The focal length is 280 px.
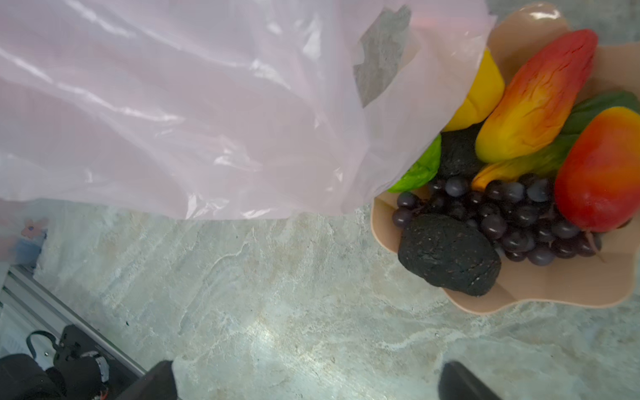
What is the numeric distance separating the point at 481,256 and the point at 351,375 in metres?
0.200

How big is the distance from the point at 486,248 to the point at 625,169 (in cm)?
9.4

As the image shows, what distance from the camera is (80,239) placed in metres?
0.492

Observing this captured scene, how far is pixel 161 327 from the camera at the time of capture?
1.350ft

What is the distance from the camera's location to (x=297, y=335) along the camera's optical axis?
1.147 ft

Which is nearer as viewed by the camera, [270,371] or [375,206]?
[375,206]

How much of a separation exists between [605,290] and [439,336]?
143mm

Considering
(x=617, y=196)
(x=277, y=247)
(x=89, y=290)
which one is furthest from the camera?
(x=89, y=290)

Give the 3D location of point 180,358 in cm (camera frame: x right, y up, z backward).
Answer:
(-20.3, -21.5, -39.3)

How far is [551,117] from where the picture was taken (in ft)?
0.750

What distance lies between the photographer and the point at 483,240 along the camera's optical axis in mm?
235

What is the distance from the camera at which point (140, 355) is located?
16.31 inches

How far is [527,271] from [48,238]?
75.4cm

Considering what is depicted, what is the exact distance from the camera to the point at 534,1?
33.3 centimetres

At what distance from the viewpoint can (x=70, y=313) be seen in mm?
474

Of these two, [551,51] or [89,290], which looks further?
[89,290]

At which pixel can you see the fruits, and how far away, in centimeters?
[537,104], 22.6 centimeters

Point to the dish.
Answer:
(537, 295)

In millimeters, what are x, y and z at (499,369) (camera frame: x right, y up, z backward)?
(182, -161, -284)
